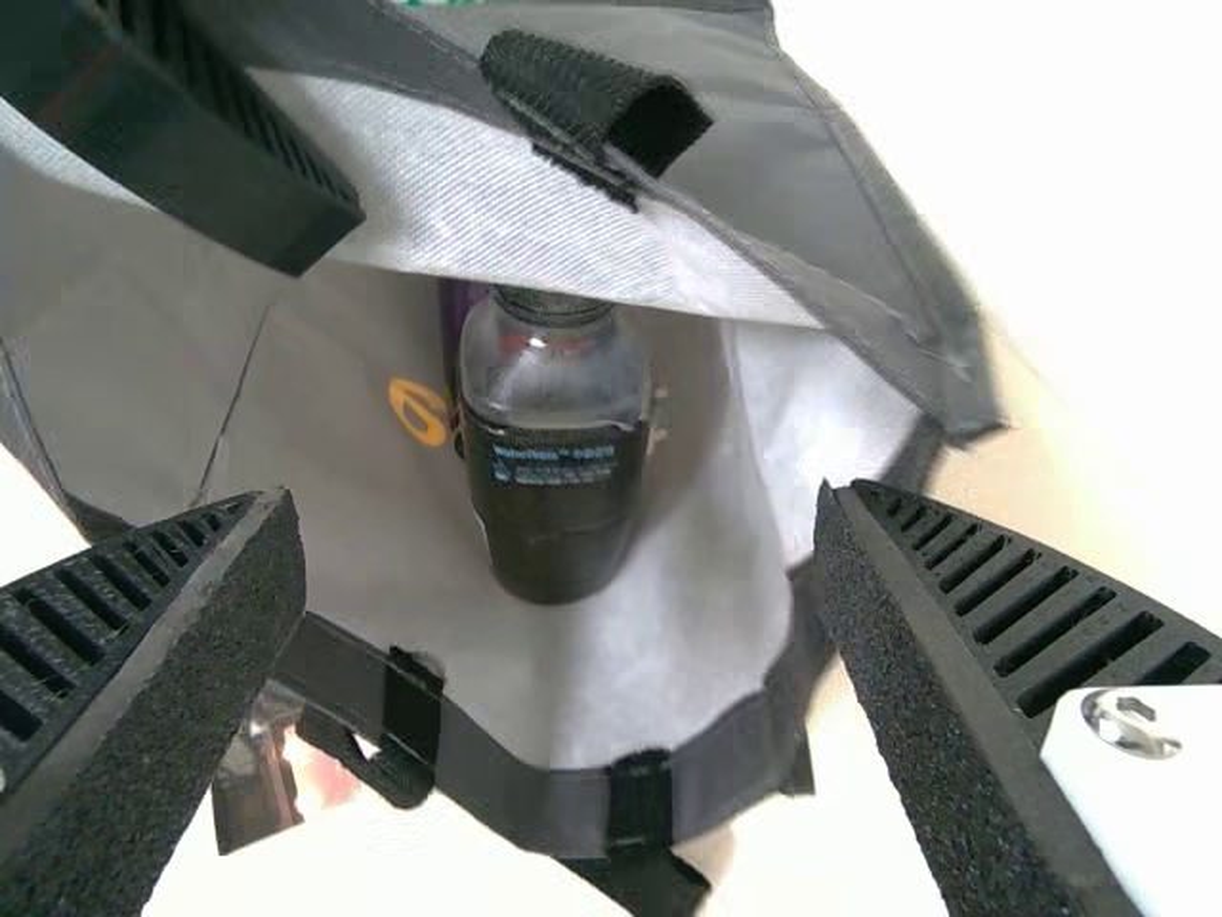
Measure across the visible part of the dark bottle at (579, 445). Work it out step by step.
Real span ≈ 6.3 cm
Edge pixels: (464, 445), (646, 445)
Span in the image = 646 - 464 = 182 px
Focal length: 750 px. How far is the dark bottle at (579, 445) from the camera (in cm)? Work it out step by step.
Distance = focal length × real span / span in the image = 750 × 6.3 / 182 = 26.0 cm
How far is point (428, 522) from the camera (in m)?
0.321
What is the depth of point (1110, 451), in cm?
36.1
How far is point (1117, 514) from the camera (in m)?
0.344
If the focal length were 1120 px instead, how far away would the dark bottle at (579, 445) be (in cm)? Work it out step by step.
Distance = focal length × real span / span in the image = 1120 × 6.3 / 182 = 38.8 cm
